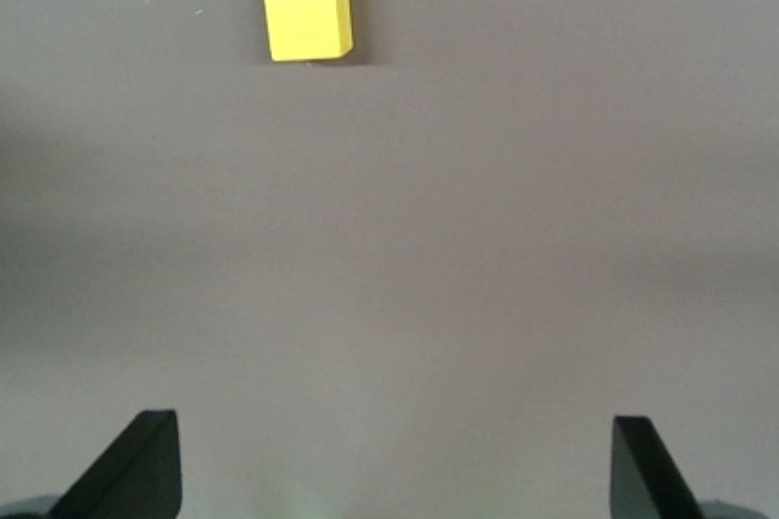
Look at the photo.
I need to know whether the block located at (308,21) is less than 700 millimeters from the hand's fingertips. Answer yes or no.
Yes.
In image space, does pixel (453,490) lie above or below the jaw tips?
Below.
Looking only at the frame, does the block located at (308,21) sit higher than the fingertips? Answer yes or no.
Yes.
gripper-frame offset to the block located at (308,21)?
Left: 83 millimeters, up: 118 millimeters, forward: 355 millimeters.
